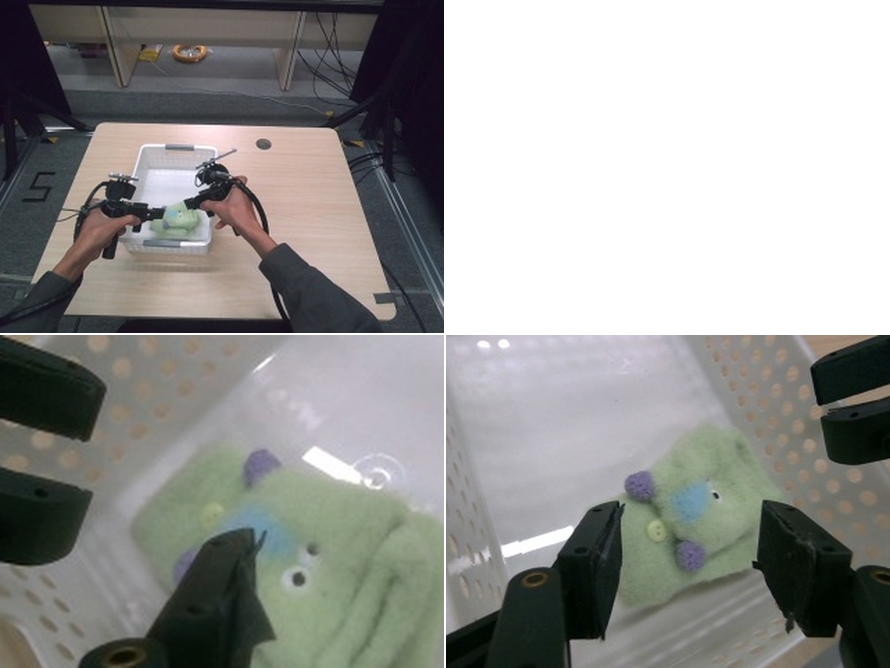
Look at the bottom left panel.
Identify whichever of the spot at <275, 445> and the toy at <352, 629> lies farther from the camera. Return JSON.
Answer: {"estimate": "spot at <275, 445>"}
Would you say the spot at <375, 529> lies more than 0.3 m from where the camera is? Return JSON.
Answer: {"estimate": false}
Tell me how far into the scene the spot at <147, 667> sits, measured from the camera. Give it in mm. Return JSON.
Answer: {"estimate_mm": 67}
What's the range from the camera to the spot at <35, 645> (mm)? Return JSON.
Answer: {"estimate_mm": 196}
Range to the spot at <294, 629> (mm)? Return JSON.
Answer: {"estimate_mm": 161}
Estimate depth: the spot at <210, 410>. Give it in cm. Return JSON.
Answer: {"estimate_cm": 27.1}
